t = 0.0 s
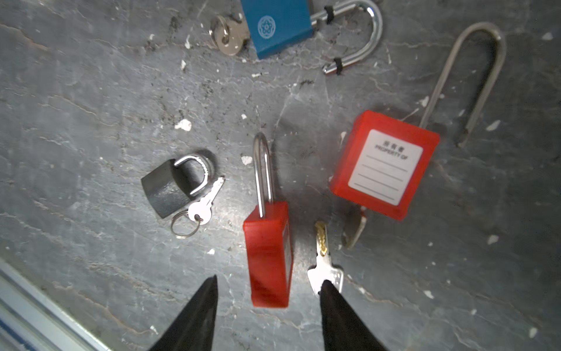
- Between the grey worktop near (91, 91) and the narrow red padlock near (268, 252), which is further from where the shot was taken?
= grey worktop
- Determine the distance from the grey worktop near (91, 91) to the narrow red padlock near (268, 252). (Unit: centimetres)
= 17.7
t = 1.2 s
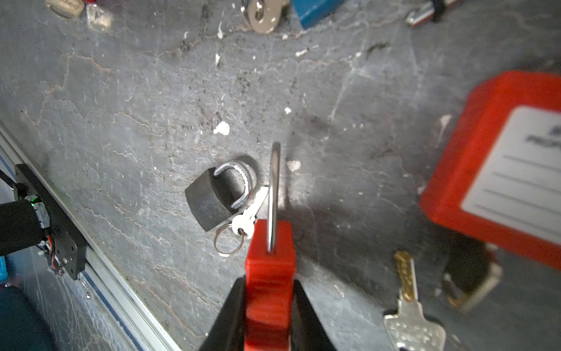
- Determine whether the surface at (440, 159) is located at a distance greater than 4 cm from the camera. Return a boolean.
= True
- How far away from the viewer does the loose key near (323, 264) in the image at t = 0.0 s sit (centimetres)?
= 13.6
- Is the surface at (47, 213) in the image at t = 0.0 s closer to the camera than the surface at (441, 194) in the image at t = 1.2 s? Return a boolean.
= False
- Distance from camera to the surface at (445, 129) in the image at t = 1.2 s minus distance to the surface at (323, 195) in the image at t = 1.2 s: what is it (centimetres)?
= -2.6
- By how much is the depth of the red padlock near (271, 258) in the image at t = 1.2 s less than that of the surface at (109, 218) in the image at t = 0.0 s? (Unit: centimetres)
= 8.5
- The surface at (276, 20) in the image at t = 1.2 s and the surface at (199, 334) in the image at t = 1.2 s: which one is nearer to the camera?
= surface at (276, 20) in the image at t = 1.2 s
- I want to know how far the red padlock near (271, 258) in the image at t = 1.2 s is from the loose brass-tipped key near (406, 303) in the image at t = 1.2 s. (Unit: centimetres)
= 7.0
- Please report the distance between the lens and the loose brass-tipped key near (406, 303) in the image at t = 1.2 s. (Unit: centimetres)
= 9.3
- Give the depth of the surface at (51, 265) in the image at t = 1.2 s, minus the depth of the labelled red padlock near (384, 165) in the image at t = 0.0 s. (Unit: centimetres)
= 22.1
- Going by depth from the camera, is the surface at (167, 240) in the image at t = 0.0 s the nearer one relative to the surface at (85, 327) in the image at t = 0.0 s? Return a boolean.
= True
